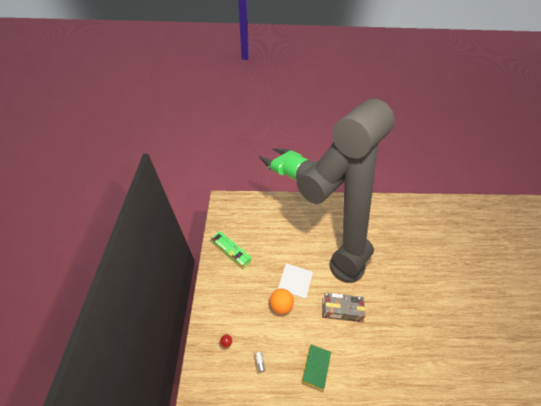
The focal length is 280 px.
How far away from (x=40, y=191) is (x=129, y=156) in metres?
0.710

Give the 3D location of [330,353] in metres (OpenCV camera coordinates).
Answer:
(0.183, 0.461, 0.858)

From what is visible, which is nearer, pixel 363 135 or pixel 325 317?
pixel 363 135

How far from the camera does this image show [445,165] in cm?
250.3

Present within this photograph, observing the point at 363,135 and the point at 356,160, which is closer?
the point at 363,135

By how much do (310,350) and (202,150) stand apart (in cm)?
206.7

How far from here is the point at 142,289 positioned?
1074 mm

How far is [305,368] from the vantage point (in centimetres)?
83.2

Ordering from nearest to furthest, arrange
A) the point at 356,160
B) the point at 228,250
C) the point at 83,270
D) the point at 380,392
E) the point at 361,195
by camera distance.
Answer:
the point at 356,160, the point at 361,195, the point at 380,392, the point at 228,250, the point at 83,270

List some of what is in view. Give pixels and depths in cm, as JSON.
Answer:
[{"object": "box", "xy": [232, 249], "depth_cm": 105.3}, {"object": "tile", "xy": [296, 280], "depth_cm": 102.7}, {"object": "sponge", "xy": [316, 367], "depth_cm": 83.4}]

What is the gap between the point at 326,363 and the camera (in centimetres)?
84.1

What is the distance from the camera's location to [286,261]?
1073 millimetres

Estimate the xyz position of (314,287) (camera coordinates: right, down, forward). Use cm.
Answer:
(16.2, 30.6, 101.6)

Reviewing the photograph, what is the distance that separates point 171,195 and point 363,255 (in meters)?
1.705

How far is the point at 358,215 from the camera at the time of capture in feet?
2.608

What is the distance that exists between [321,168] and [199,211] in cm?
155.1

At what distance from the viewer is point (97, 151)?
249.9cm

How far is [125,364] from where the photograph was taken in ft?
3.113
